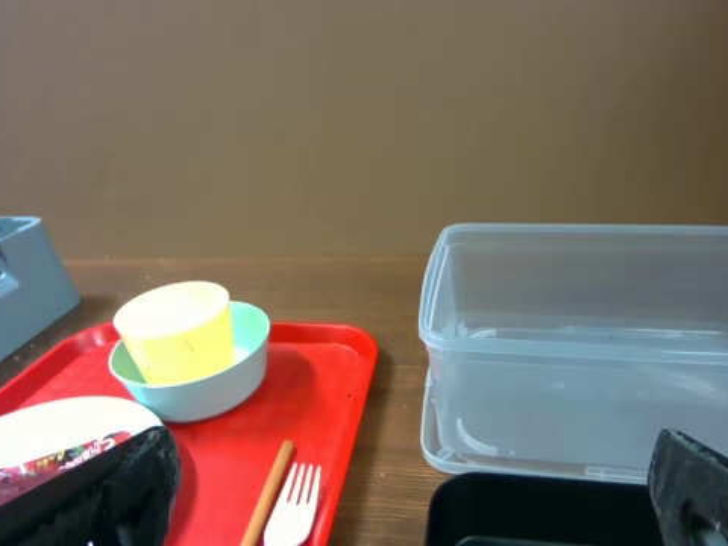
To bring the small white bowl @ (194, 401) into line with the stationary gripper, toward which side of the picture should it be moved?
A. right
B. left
A.
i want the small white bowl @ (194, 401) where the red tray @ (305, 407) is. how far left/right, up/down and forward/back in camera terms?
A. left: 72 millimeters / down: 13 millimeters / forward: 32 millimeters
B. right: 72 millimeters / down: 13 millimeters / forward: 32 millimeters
B.
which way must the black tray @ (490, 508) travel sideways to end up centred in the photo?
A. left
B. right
A.
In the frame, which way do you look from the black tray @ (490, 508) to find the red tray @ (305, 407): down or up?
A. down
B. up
B.
